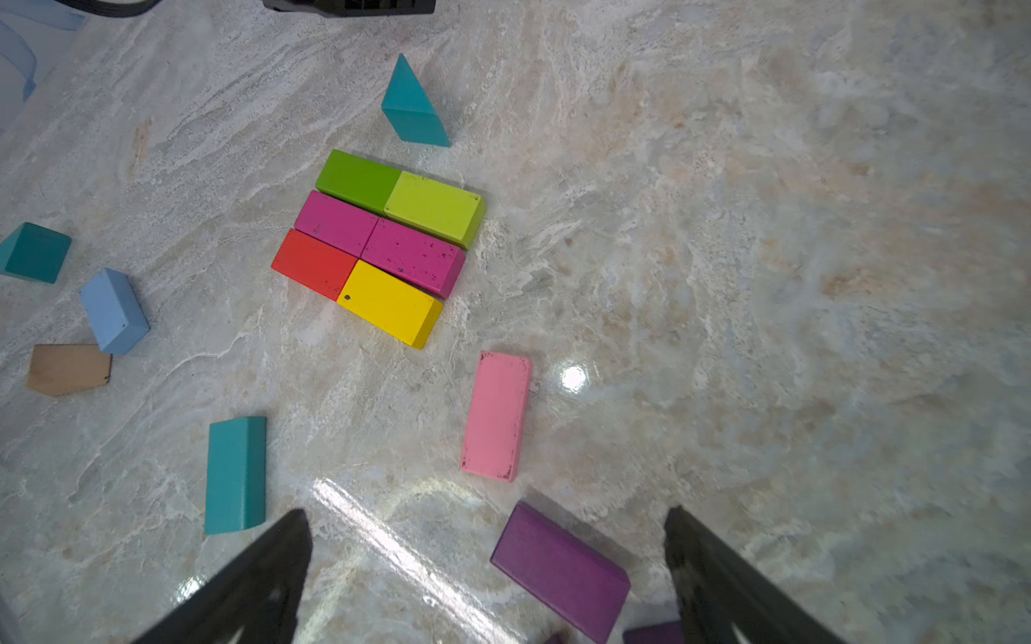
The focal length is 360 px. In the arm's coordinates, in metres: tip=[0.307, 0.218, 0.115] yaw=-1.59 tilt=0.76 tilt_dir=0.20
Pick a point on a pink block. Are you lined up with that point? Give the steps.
Pink block: pixel (492, 427)
Going straight down, the gripper lands at: (534, 479)
Gap right in the image ≈ -0.019 m
Gap up in the image ≈ 0.025 m
Image right, in the arm's axes = (cos(yaw), sin(yaw)) = (cos(-1.59), sin(-1.59)) = (-0.019, -1.000)
Image up, in the arm's axes = (-sin(yaw), cos(yaw)) = (1.000, -0.019)
Move = gap right × image right + gap up × image up = -0.019 × (-0.019, -1.000) + 0.025 × (1.000, -0.019) = (0.025, 0.019) m
New position = tip + move = (0.307, 0.218) + (0.025, 0.019) = (0.332, 0.237) m
Length of the move = √(0.025² + 0.019²) = 0.031 m
Lined up (within 0.02 m)? 0.031 ≥ 0.02, so no
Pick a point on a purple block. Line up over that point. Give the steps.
Purple block: pixel (549, 562)
Going straight down, the gripper lands at: (534, 479)
Gap right in the image ≈ 0.008 m
Gap up in the image ≈ -0.032 m
Image right, in the arm's axes = (cos(yaw), sin(yaw)) = (cos(-1.59), sin(-1.59)) = (-0.019, -1.000)
Image up, in the arm's axes = (-sin(yaw), cos(yaw)) = (1.000, -0.019)
Move = gap right × image right + gap up × image up = 0.008 × (-0.019, -1.000) + (-0.032) × (1.000, -0.019) = (-0.032, -0.007) m
New position = tip + move = (0.307, 0.218) + (-0.032, -0.007) = (0.275, 0.211) m
Length of the move = √((-0.032)² + (-0.007)²) = 0.033 m
Lined up before the move (within 0.02 m)? 0.033 ≥ 0.02, so no
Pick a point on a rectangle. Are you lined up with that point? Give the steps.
Rectangle: pixel (388, 302)
Going straight down, the gripper lands at: (534, 479)
Gap right in the image ≈ -0.085 m
Gap up in the image ≈ 0.093 m
Image right, in the arm's axes = (cos(yaw), sin(yaw)) = (cos(-1.59), sin(-1.59)) = (-0.019, -1.000)
Image up, in the arm's axes = (-sin(yaw), cos(yaw)) = (1.000, -0.019)
Move = gap right × image right + gap up × image up = -0.085 × (-0.019, -1.000) + 0.093 × (1.000, -0.019) = (0.095, 0.083) m
New position = tip + move = (0.307, 0.218) + (0.095, 0.083) = (0.402, 0.301) m
Length of the move = √(0.095² + 0.083²) = 0.126 m
Lined up (within 0.02 m)? 0.126 ≥ 0.02, so no
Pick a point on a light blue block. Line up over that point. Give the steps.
Light blue block: pixel (120, 325)
Going straight down, the gripper lands at: (534, 479)
Gap right in the image ≈ -0.298 m
Gap up in the image ≈ 0.090 m
Image right, in the arm's axes = (cos(yaw), sin(yaw)) = (cos(-1.59), sin(-1.59)) = (-0.019, -1.000)
Image up, in the arm's axes = (-sin(yaw), cos(yaw)) = (1.000, -0.019)
Move = gap right × image right + gap up × image up = -0.298 × (-0.019, -1.000) + 0.090 × (1.000, -0.019) = (0.096, 0.296) m
New position = tip + move = (0.307, 0.218) + (0.096, 0.296) = (0.403, 0.514) m
Length of the move = √(0.096² + 0.296²) = 0.311 m
Lined up before the move (within 0.02 m)? 0.311 ≥ 0.02, so no
